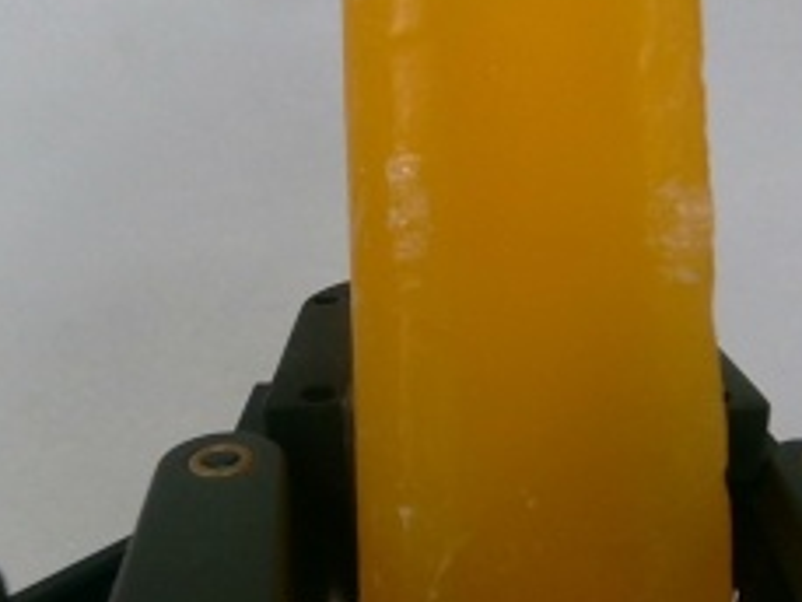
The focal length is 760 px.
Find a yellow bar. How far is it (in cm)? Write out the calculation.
Pixel: (544, 505)
Endpoints: (357, 369), (714, 357)
Span in the image = √((714 − 357)² + (369 − 357)²) = 357 px
Real span ≈ 3.5 cm
Distance from the camera = focal length × real span / span in the image = 760 × 3.5 / 357 = 7.5 cm
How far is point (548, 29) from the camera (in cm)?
7.3
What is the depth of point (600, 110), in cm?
7.3
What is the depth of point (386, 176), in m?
0.074
